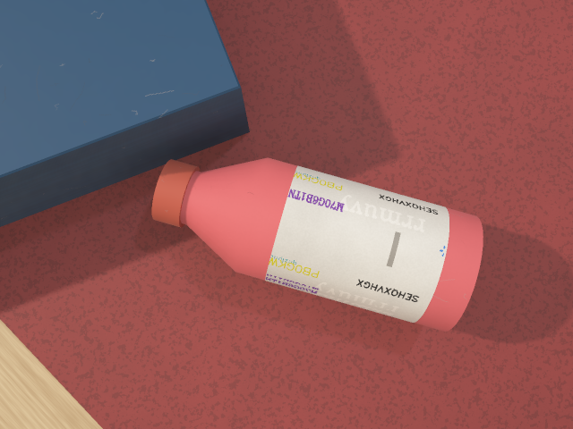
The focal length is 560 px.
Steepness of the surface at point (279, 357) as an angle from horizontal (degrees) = 0
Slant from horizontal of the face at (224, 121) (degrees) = 90
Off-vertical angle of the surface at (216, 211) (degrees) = 59
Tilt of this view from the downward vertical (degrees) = 7
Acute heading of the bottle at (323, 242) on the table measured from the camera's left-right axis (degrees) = 16
